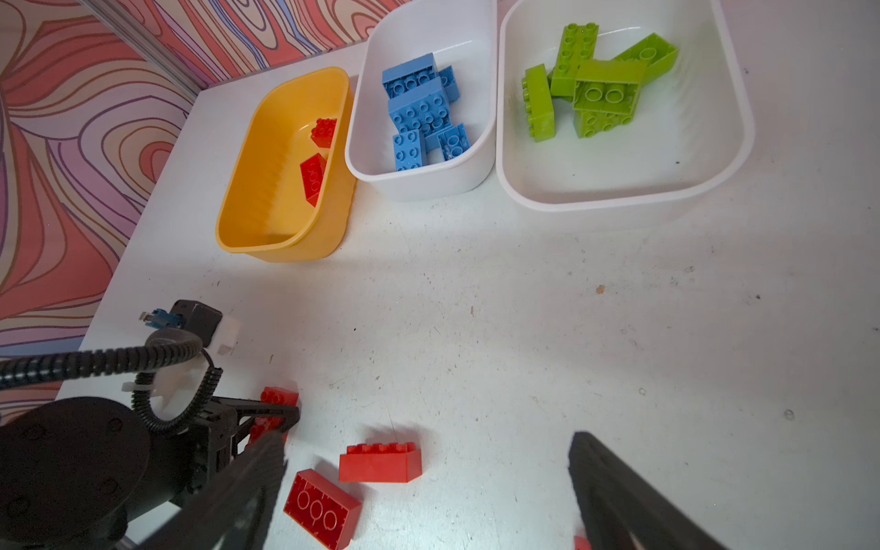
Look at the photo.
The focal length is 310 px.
Q1. Suppose the image is rotated 180 degrees. Which of the red lego seen at (319, 507) or the blue studded plastic brick seen at (417, 71) would end up nearer the bottom edge?
A1. The blue studded plastic brick

Q2. To slide the yellow tub seen at (270, 226) away from the centre of the photo, which side of it should you push on, right or left?
A2. Right

